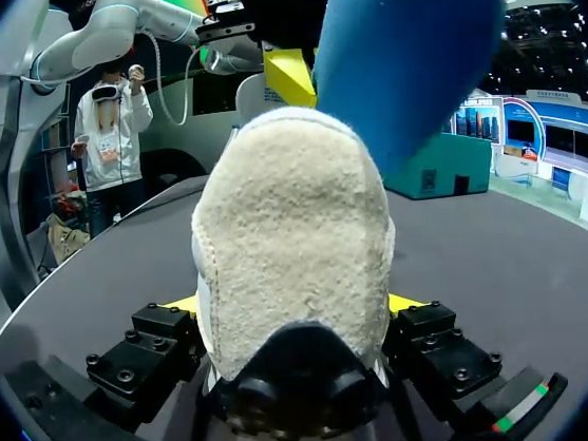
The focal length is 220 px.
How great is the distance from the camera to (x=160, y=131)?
2240 millimetres

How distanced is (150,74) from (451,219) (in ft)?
13.022

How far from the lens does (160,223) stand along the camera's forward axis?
0.359 m

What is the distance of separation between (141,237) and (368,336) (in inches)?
14.04

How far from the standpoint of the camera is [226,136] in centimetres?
238.2

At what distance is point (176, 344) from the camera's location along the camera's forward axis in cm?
6.1

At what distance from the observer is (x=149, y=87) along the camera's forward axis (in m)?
2.045

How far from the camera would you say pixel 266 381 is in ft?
0.159

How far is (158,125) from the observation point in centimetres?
221.0

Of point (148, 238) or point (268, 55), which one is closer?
point (268, 55)

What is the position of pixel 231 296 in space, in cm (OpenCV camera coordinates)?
(-1.7, 2.1, 5.7)

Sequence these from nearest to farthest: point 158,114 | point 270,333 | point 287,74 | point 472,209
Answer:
point 270,333, point 287,74, point 472,209, point 158,114

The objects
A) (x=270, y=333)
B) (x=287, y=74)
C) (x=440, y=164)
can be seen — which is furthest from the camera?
(x=440, y=164)

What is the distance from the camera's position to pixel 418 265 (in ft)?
0.631

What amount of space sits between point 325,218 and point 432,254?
20.9cm

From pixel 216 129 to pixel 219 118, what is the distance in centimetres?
12.8

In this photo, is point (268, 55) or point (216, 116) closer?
point (268, 55)

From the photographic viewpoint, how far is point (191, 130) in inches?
90.51

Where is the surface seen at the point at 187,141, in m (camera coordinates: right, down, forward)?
(-1.270, -0.927, 2.333)

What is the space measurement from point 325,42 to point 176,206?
19.21 inches

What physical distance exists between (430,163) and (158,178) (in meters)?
2.826

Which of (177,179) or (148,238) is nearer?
(148,238)

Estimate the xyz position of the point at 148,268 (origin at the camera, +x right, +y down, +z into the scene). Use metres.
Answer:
(-0.166, 0.056, 0.213)
